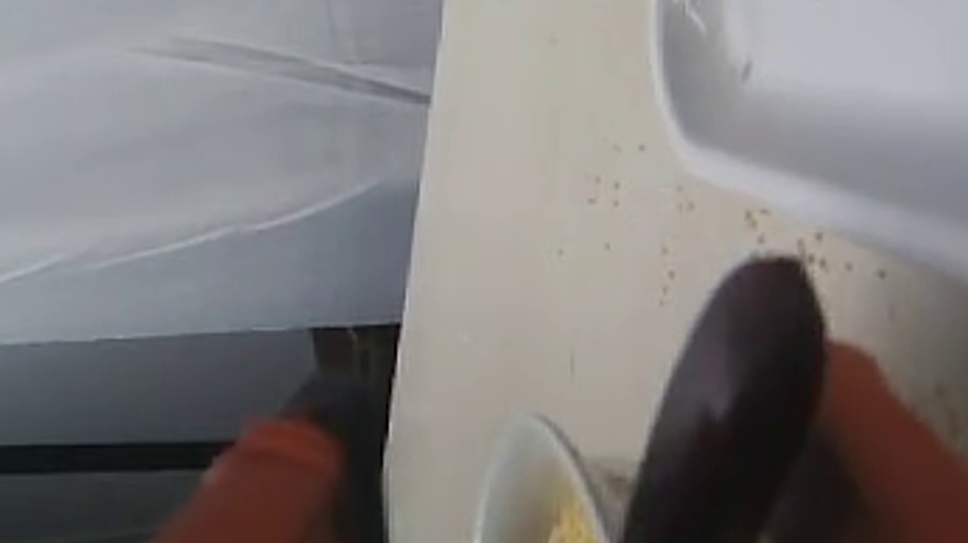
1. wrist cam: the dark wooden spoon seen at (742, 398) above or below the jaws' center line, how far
up: 0.023 metres
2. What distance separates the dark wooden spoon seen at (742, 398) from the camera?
0.091 metres
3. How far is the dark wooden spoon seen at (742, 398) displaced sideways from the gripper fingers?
right: 0.010 metres
